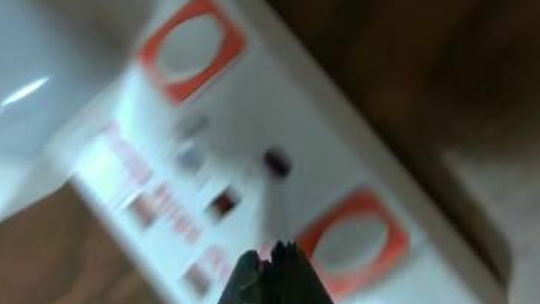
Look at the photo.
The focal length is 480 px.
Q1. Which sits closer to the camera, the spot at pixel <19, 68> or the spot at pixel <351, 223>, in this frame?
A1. The spot at pixel <19, 68>.

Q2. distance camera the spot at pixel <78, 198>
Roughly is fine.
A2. Approx. 0.17 metres.

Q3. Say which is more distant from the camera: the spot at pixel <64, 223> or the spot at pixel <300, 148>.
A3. The spot at pixel <64, 223>.

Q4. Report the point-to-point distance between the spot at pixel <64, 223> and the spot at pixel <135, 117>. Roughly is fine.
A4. Approx. 0.09 metres.

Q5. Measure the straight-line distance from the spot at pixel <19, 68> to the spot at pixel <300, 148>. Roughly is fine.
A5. Approx. 0.06 metres.

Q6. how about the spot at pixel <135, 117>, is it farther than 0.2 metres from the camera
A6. No.

